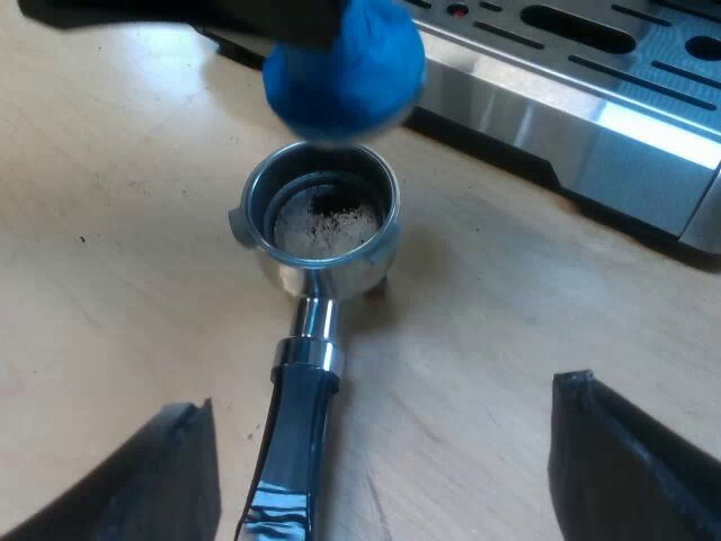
Please tell me the depth of the worktop at column 113, row 282 as seen from the camera. (Unit: inches) Reply in plain English.
It's 13 in away.
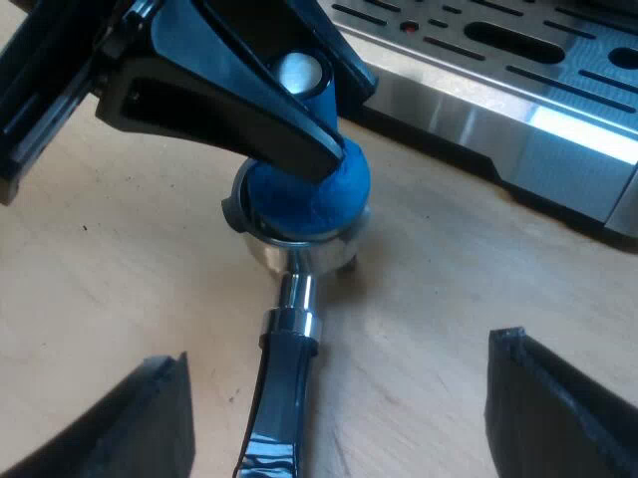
Please tell me the depth of the handle at column 285, row 398 as seen from the camera. (Unit: inches) Reply in plain English.
It's 10 in away.
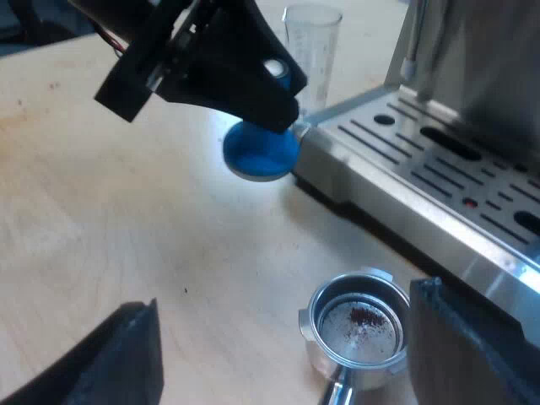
Please tell me the depth of the spot at column 186, row 206 as seen from the camera. (Unit: inches) Reply in plain English.
It's 17 in away.
